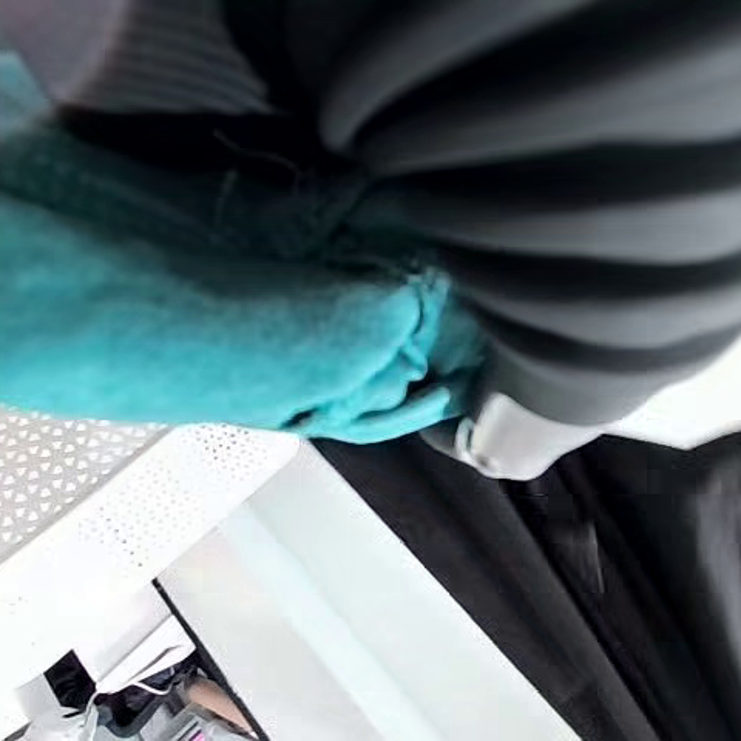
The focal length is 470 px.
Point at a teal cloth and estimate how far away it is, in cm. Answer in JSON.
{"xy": [28, 269], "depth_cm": 6.2}
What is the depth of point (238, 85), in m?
0.075
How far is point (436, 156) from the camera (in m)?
0.061
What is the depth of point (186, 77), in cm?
7.4
